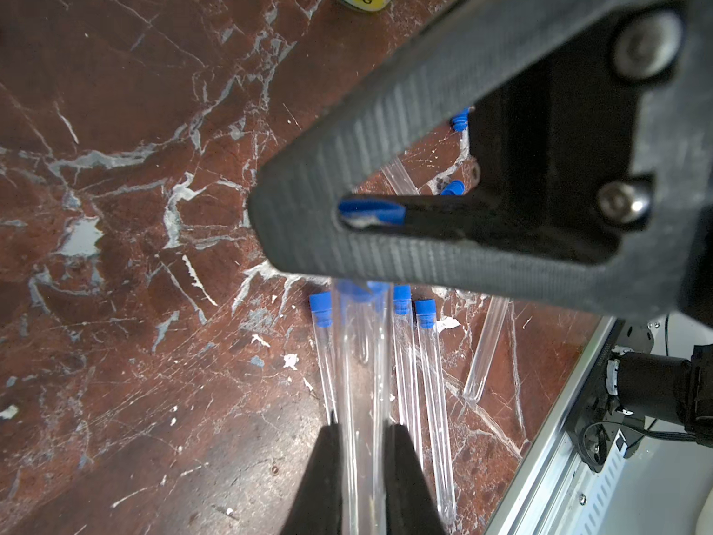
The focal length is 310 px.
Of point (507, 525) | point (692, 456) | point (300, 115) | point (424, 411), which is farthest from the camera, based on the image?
point (692, 456)

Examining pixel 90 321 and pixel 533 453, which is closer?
pixel 90 321

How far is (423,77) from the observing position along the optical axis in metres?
0.04

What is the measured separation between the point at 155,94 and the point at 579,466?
477 millimetres

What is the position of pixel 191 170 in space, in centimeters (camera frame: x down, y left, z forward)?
(-5.3, 9.5, 18.4)

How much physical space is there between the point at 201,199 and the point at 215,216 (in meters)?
0.01

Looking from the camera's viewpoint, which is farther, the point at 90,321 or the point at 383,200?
the point at 90,321

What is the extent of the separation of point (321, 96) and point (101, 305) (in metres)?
0.18

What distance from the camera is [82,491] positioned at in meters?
0.15

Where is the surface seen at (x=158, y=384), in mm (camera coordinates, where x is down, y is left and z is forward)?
(58, 105, 170)

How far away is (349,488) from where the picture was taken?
7.3cm

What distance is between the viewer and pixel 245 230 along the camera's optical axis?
0.20 m

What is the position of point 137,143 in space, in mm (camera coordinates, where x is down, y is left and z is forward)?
(-63, 118, 173)

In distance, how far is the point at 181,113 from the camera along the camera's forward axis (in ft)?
0.60

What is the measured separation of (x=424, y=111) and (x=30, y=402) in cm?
20.4

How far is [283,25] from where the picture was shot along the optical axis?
0.21 m

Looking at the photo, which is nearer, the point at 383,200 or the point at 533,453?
the point at 383,200

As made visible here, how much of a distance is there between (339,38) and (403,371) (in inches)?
9.43

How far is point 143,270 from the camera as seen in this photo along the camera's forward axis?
17.1cm

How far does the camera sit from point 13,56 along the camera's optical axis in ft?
0.50

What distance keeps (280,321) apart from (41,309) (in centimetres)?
11.2

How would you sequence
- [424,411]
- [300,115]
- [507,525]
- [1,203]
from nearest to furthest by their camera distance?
[1,203] < [300,115] < [424,411] < [507,525]

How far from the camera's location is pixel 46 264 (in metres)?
0.15
